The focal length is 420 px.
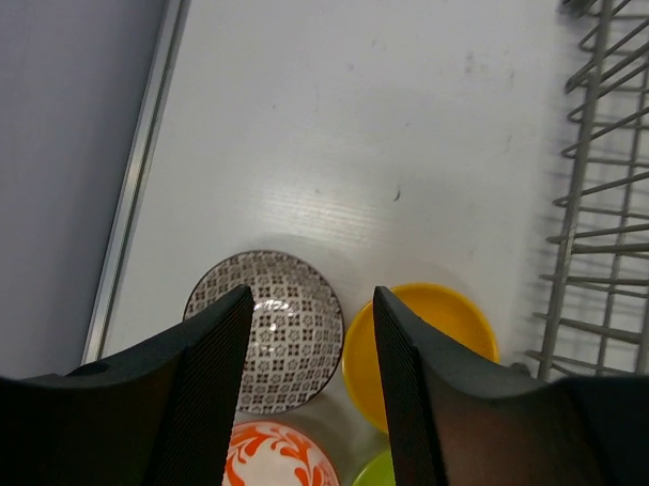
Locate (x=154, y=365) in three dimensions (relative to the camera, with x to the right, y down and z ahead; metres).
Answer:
(-0.031, 0.023, 0.077)

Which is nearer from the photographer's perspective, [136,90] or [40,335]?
[40,335]

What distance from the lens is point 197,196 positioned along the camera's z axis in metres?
0.367

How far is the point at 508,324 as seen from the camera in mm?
347

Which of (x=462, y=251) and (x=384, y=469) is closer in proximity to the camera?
(x=384, y=469)

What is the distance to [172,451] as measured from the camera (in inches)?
3.06

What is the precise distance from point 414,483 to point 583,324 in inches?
12.31

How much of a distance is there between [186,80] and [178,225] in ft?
0.429

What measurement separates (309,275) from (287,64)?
0.195 metres

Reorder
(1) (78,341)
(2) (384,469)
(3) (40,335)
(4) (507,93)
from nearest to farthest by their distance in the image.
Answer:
(2) (384,469), (3) (40,335), (4) (507,93), (1) (78,341)

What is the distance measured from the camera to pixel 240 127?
0.368 meters

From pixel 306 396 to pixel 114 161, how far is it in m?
0.272

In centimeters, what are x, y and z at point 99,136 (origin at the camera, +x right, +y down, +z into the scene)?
(-19.2, -9.2, 35.7)

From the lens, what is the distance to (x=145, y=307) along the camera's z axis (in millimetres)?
363

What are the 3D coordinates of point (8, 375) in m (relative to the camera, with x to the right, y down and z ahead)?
(-0.236, 0.099, 0.310)

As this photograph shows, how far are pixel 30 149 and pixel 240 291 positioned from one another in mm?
247

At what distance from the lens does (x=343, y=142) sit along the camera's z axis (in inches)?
14.30

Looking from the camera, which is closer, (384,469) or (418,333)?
(418,333)

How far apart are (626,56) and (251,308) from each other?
389 mm

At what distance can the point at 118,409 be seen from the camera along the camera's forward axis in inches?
2.27

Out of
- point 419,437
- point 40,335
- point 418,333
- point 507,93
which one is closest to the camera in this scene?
point 419,437

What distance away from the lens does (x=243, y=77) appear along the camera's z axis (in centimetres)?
37.1

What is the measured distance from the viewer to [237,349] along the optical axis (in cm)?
12.8
